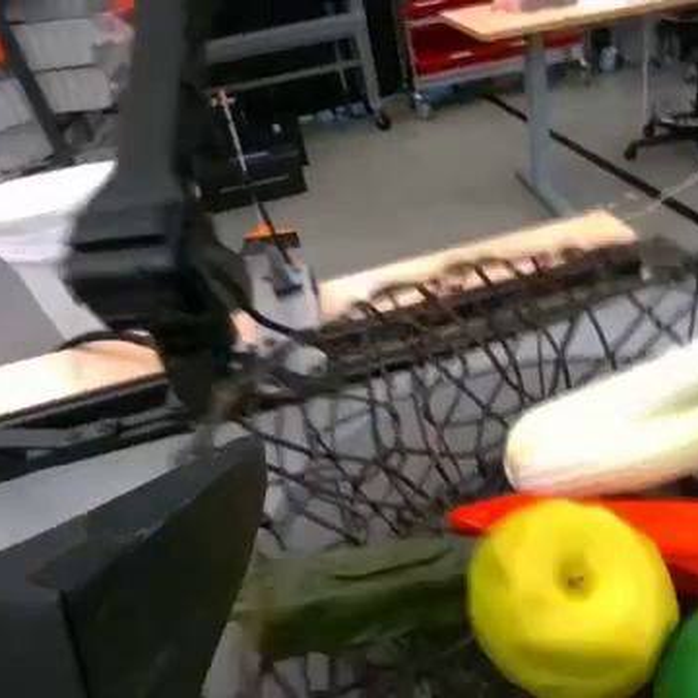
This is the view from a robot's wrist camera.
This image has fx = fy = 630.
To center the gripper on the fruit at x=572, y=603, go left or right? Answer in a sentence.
For alignment with the fruit at x=572, y=603, the direction of travel is right.
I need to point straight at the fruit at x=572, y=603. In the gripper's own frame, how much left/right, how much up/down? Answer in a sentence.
The in-plane displacement from the gripper axis to the fruit at x=572, y=603 amounts to 3.5 cm right and 9.2 cm down.
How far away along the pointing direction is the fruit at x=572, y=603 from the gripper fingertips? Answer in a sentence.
Along the gripper's pointing direction, the fruit at x=572, y=603 lies ahead of the fingertips by 6.5 cm.
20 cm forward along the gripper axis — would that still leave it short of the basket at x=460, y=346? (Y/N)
Y.
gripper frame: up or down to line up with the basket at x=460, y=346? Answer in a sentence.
For pointing at the basket at x=460, y=346, the required vertical shift in the tool frame is down.
